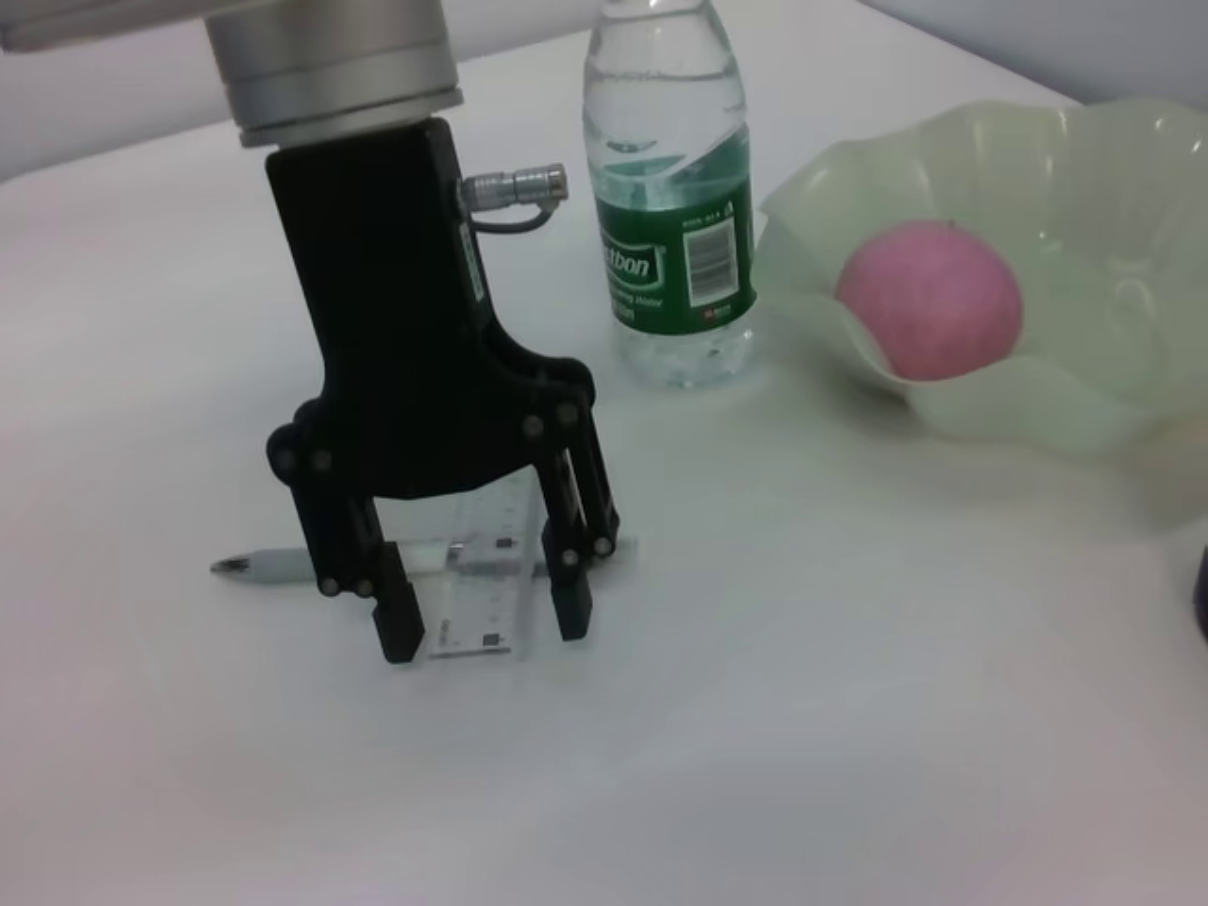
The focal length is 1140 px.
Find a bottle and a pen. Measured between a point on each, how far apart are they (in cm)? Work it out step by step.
Bottle: at (672, 210), depth ≈ 41.0 cm
Pen: at (285, 563), depth ≈ 40.1 cm
Difference across the image ≈ 18.5 cm
Depth difference = 41.0 − 40.1 = 0.9 cm
Total distance = √(difference across the image² + depth difference²) = √(18.5² + 0.9²) = 18.5 cm
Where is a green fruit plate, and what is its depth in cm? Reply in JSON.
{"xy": [1076, 406], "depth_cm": 35.1}
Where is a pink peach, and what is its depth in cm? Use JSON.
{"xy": [929, 297], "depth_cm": 39.9}
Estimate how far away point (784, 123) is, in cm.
65.7
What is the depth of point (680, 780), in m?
0.314
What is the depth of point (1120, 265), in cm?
47.5
